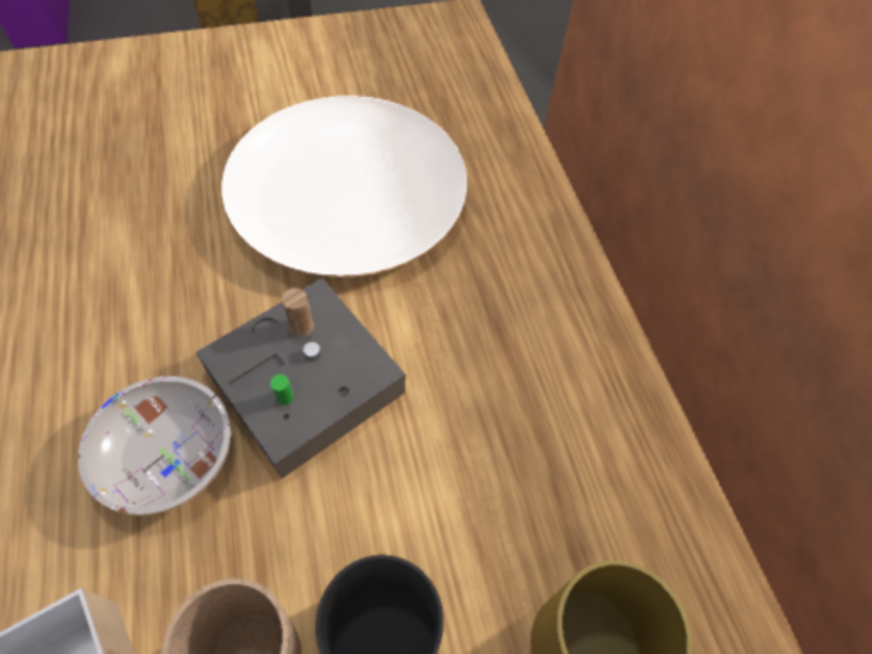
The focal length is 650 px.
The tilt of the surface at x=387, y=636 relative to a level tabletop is 0 degrees.
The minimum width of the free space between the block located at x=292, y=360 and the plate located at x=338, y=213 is 1.0 cm.
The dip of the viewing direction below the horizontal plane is 58 degrees.
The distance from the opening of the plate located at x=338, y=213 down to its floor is 2.9 cm.
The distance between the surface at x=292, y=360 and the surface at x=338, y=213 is 21.3 cm.
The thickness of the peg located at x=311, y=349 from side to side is 1.4 cm.
